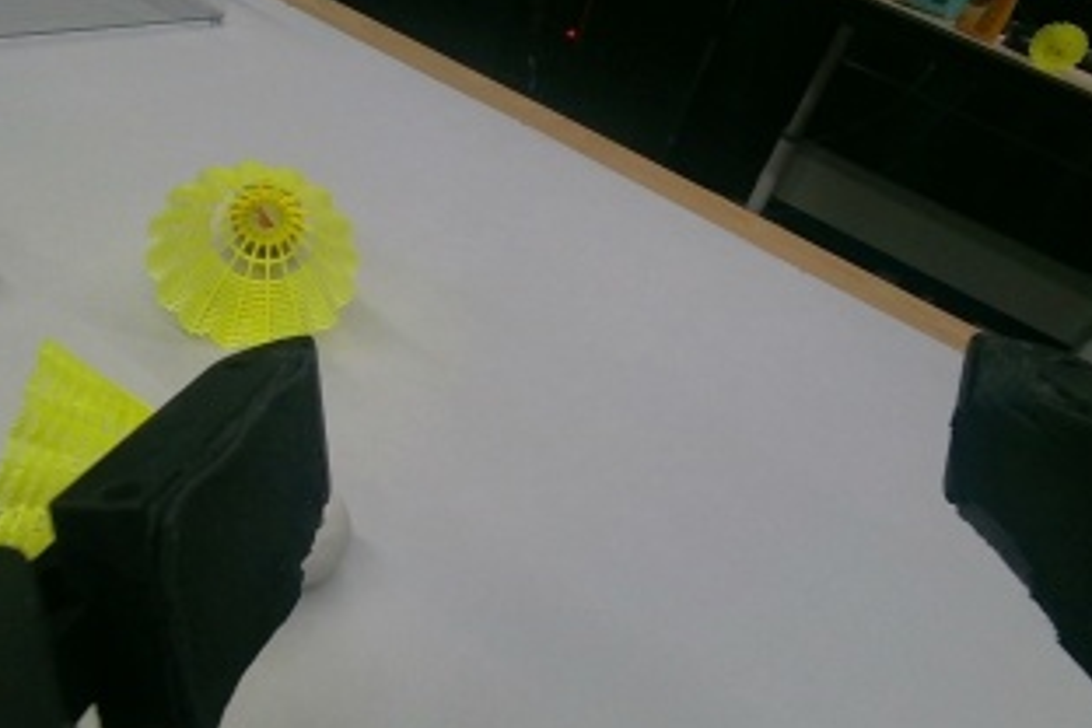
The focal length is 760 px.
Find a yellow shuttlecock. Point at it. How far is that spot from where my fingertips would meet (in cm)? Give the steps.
Where the fingertips would meet: at (628, 380), depth ≈ 11.2 cm
Yellow shuttlecock: at (253, 260), depth ≈ 28.4 cm
Forward = object depth - fingertip depth = 28.4 - 11.2 = 17.2 cm
Right of the fingertips ≈ -12.7 cm
Down from the fingertips ≈ -3.2 cm
Total distance = √(forward² + right² + down²) = √(17.2² + (-12.7)² + (-3.2)²) = 21.6 cm
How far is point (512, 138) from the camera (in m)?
0.466
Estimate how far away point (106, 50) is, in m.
0.395
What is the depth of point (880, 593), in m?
0.260
